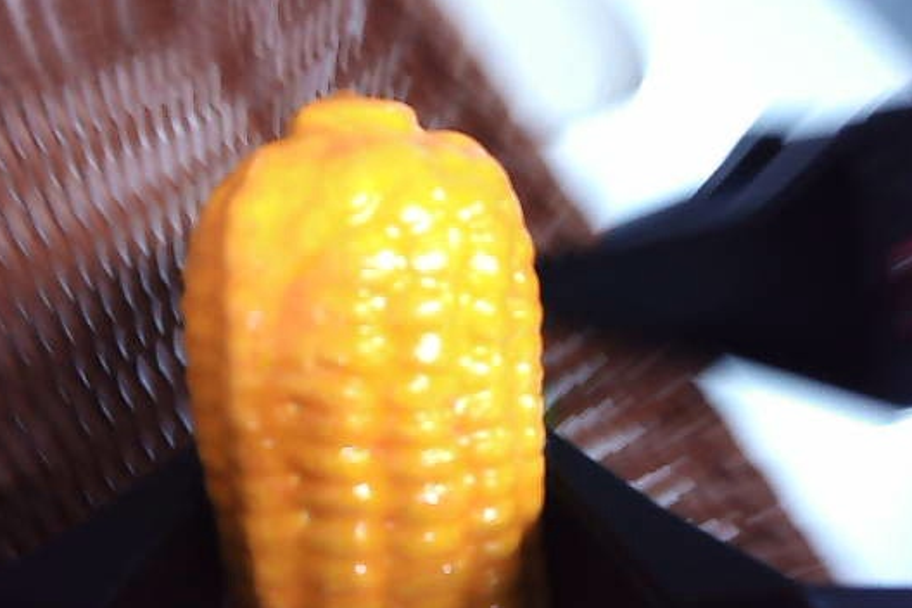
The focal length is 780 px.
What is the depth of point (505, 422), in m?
0.120
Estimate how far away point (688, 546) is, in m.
0.108
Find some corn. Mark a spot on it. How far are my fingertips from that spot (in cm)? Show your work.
Where the fingertips would meet: at (379, 443), depth ≈ 13.3 cm
Corn: at (367, 406), depth ≈ 11.2 cm
Ahead = object depth − fingertip depth = 11.2 − 13.3 = -2.1 cm
Right of the fingertips ≈ -0.2 cm
Down from the fingertips ≈ -0.9 cm
Total distance = √(ahead² + right² + down²) = √((-2.1)² + (-0.2)² + (-0.9)²) = 2.3 cm
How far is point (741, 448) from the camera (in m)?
0.220
